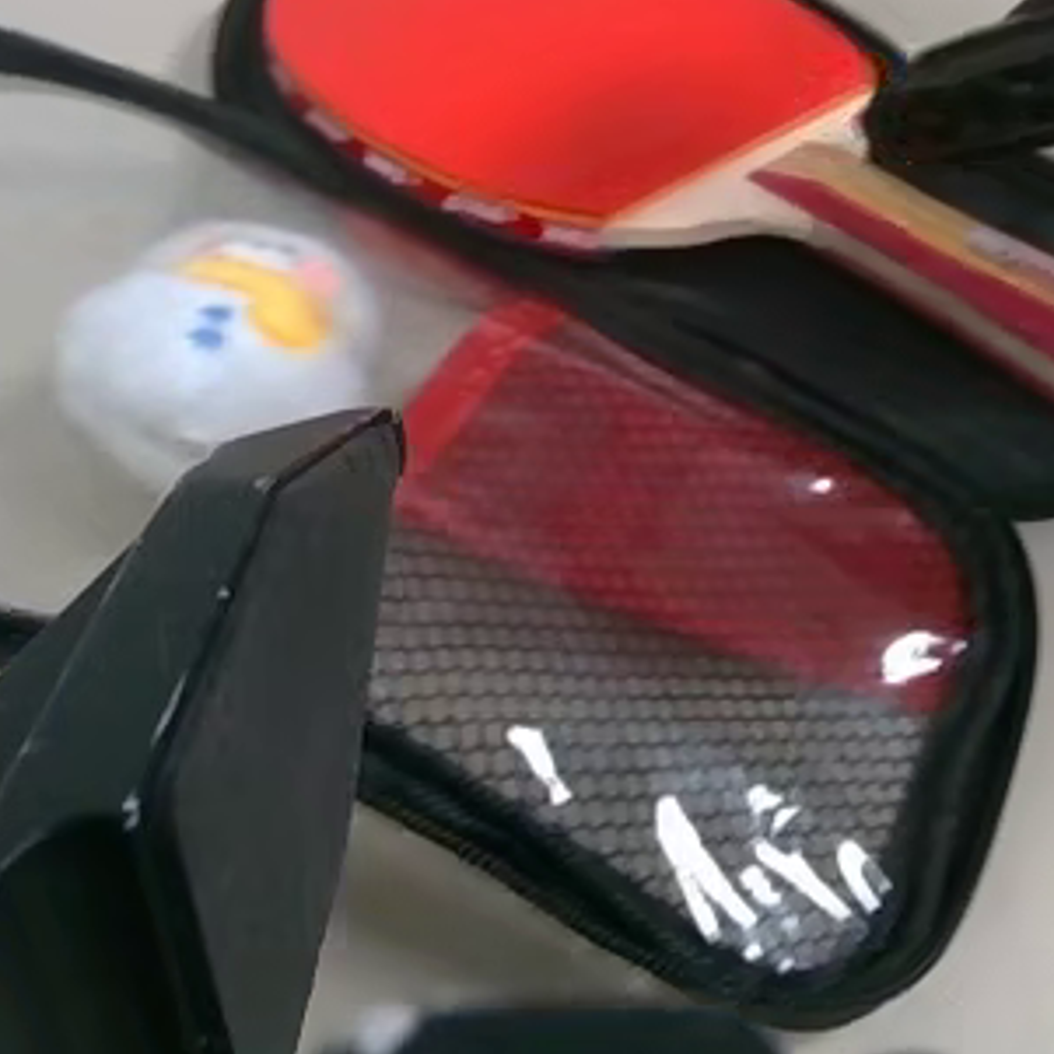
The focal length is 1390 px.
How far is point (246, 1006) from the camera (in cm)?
6.8
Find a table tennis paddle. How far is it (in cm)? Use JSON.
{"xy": [719, 138], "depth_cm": 34.8}
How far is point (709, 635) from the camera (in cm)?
24.1
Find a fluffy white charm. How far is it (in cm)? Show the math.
Pixel: (243, 330)
Edge pixels: (63, 408), (362, 280)
Apparent size = √((362 − 63)² + (408 − 280)²) = 325 px
True size ≈ 6.0 cm
Distance from the camera = focal length × true size ÷ apparent size = 1390 × 6.0 ÷ 325 = 25.7 cm
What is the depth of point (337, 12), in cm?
37.3
